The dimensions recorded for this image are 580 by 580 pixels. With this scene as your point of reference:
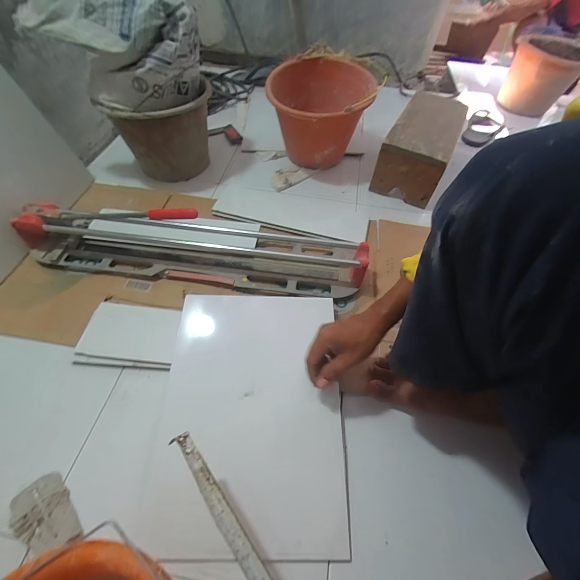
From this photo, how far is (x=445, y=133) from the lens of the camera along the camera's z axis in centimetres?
76.2

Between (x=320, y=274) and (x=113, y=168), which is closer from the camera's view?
(x=320, y=274)

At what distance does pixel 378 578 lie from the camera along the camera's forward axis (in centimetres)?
37.9

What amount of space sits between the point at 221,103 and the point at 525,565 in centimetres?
138.6

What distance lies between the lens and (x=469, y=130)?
1.02 meters

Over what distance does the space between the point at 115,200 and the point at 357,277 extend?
0.68 m

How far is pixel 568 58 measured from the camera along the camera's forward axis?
1.05 m

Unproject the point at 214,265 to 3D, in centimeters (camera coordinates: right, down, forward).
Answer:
(-16.9, -5.6, 63.7)

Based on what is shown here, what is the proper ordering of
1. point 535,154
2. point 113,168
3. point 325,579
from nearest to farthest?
point 535,154 → point 325,579 → point 113,168

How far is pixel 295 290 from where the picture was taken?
2.001 feet

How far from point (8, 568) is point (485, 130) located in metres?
1.58

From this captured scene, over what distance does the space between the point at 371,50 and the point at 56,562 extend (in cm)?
186.1

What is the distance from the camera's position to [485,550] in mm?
392

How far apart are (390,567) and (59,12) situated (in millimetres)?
1096

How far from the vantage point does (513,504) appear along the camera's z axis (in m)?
0.42

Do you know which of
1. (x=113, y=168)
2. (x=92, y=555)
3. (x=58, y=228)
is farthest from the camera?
(x=113, y=168)

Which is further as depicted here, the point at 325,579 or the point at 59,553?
the point at 325,579

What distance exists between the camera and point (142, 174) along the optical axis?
829 millimetres

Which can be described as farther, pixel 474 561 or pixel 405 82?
pixel 405 82

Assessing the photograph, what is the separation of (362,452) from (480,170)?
0.45 metres

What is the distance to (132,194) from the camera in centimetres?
78.0

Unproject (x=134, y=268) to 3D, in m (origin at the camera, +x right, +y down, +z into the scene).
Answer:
(-0.350, -0.049, 0.645)

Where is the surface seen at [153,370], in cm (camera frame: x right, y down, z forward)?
(-25.2, 14.8, 52.6)
